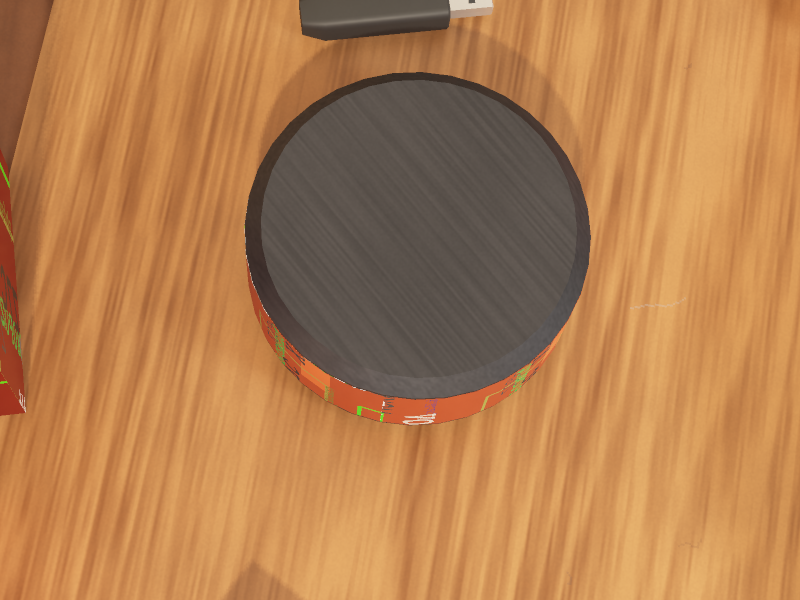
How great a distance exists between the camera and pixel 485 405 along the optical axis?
1.462ft

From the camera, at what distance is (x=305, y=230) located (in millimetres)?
430

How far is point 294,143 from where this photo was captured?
437mm

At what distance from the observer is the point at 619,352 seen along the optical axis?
46.2 centimetres

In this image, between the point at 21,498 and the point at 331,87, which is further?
the point at 331,87

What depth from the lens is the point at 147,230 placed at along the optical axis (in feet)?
1.525

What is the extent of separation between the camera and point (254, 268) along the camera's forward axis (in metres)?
0.429

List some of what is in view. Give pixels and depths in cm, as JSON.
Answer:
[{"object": "can", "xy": [415, 247], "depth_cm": 43.0}]

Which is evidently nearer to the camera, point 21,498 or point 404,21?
point 21,498

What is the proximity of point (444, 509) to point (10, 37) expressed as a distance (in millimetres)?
173

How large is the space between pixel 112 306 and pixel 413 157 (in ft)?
0.289

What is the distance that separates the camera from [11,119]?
0.474 meters

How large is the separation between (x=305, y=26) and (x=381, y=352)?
4.08 inches

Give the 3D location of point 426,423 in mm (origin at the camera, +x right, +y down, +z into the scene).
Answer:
(7, 31, 447)

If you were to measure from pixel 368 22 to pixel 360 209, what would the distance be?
2.68 inches

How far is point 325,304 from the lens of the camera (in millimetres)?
425

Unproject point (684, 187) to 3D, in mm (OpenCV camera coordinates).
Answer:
(76, -30, 476)
